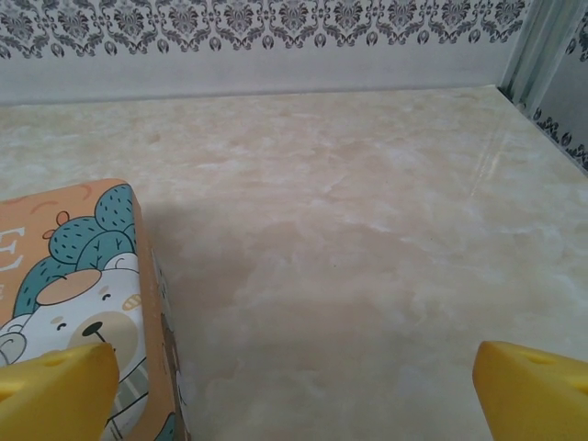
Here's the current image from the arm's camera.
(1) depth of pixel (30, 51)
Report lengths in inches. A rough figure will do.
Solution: ~16 in
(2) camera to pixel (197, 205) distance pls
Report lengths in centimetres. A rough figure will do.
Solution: ~28 cm
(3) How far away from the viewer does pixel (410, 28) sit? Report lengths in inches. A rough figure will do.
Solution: ~16 in
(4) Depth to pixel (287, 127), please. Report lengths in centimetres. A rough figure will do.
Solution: ~36 cm
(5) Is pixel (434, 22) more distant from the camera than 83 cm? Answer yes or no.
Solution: no
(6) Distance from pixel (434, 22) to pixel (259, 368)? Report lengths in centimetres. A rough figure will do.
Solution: ~42 cm
